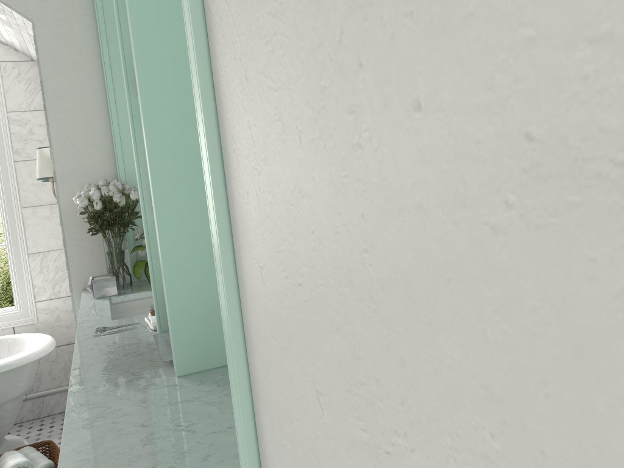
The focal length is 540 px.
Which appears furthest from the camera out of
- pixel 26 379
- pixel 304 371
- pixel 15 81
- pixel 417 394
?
pixel 15 81

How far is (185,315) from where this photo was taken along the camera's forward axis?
1.54m

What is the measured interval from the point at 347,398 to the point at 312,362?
0.24ft

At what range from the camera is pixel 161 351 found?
5.61ft

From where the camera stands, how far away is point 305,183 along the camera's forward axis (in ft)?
1.55

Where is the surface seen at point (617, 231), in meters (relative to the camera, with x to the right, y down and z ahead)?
(0.11, 0.01, 0.19)

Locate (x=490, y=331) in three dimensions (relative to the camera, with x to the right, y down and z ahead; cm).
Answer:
(9, 6, 27)

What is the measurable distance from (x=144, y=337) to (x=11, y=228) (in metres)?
2.80

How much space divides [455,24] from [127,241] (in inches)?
130

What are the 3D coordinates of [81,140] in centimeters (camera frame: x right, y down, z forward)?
(-140, -43, 327)

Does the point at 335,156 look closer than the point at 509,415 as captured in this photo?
No

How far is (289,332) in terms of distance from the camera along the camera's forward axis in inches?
22.5

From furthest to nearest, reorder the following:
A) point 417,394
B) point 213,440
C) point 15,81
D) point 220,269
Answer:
point 15,81 > point 213,440 > point 220,269 > point 417,394

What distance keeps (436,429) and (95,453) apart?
104cm

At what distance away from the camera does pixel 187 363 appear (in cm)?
155

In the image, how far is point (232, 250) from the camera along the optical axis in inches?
29.8

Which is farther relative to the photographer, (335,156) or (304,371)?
(304,371)

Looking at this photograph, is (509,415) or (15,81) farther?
(15,81)

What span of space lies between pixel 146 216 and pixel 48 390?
316 centimetres

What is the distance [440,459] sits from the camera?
1.06ft

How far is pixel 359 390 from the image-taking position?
1.38 ft

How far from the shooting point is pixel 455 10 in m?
0.26

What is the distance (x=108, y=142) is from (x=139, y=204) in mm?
425
